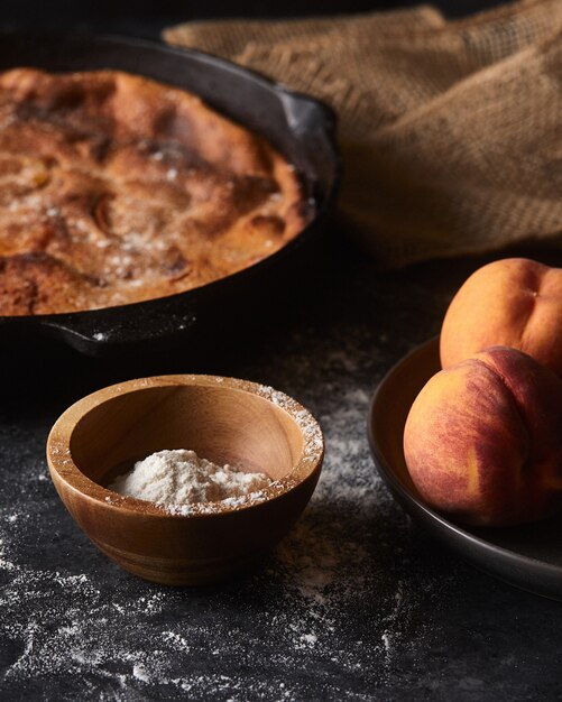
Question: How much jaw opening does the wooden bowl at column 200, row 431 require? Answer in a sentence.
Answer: The physical width of the wooden bowl at column 200, row 431 comes out to 11.3 centimeters.

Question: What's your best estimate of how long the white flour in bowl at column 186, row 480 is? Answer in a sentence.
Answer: In the real world, the longest dimension of the white flour in bowl at column 186, row 480 is about 6.4 centimeters.

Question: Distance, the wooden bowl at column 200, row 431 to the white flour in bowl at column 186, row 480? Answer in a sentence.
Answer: The distance from the wooden bowl at column 200, row 431 to the white flour in bowl at column 186, row 480 is 5.8 centimeters.

